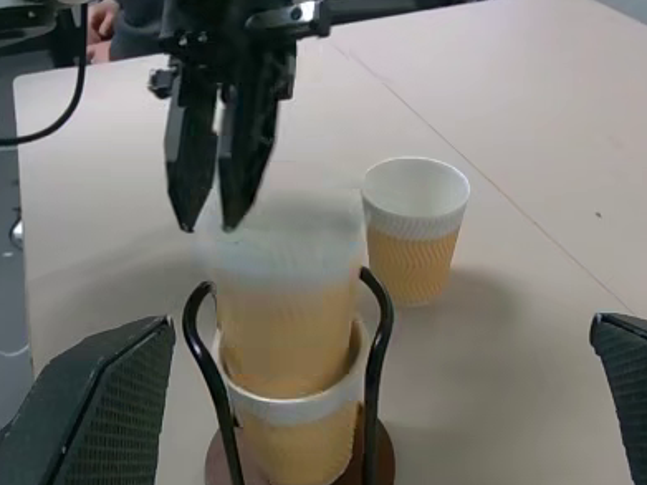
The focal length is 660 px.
What's the length of the vector from the spot at (206, 143) to the spot at (502, 235)? [millimeters] 283 millimeters
Quick one: the spot at (492, 268) or the spot at (311, 421), which is farther out from the camera? the spot at (492, 268)
What is the Euclidean distance between the spot at (522, 209) and the spot at (492, 268)? [millimeters] 86 millimeters
What distance is there between the spot at (141, 459) and the spot at (472, 447)? [millimeters] 315 millimeters
I need to know: is the spot at (472, 447) over 740 millimeters from the camera? no
Checking: how far is the spot at (206, 143) from my camera right now? [millimeters] 328 millimeters
